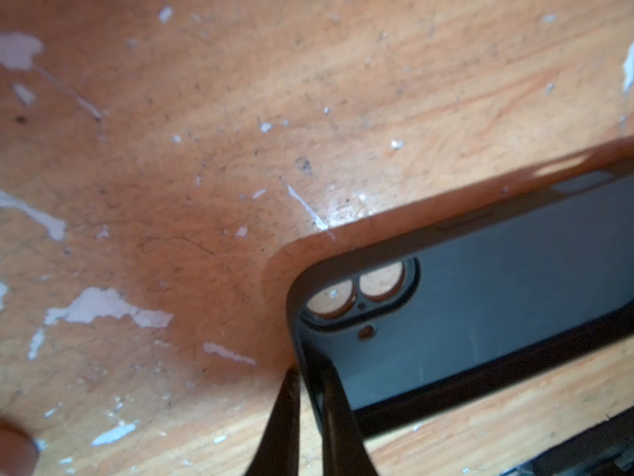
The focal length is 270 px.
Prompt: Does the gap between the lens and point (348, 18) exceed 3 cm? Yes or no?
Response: yes

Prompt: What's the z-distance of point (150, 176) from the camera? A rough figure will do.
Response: 6 cm

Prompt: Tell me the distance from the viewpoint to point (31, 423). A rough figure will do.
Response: 8 cm

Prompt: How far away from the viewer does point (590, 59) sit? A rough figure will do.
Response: 8 cm

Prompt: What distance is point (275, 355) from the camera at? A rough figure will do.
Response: 9 cm

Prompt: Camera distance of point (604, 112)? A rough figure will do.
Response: 9 cm

